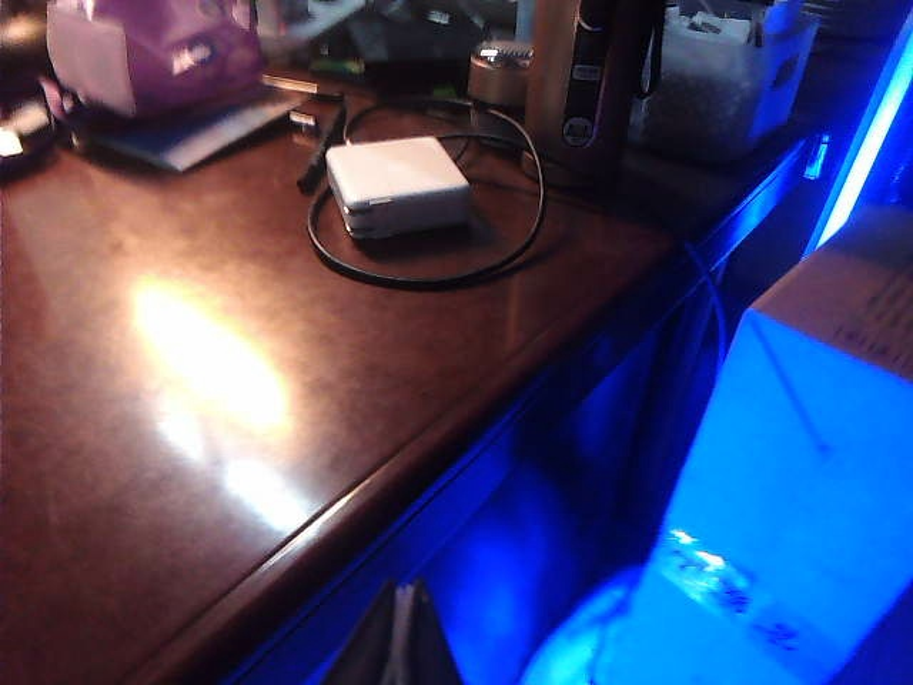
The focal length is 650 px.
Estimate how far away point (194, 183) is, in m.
0.46
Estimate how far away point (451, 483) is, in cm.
27.9
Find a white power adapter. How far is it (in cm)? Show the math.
Location: (394, 186)
Edges: (334, 195), (465, 178)
Apparent size = sqrt((465 - 334)^2 + (195 - 178)^2) = 132 px
Actual size ≈ 8.2 cm
Depth = focal length * actual size / apparent size = 650 * 8.2 / 132 = 40.4 cm
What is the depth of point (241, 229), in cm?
41.3
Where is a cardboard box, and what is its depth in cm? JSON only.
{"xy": [781, 560], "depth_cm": 35.2}
